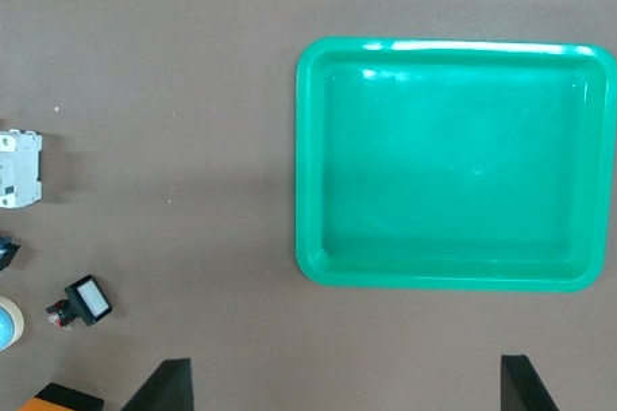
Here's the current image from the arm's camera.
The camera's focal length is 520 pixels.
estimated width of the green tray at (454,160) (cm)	33.1
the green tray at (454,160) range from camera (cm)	57.0
